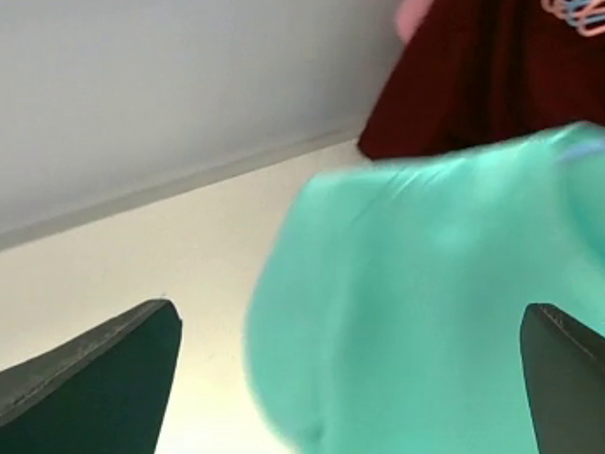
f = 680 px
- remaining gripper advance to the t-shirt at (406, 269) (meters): 0.105
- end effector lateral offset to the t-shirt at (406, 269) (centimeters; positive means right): 2.1
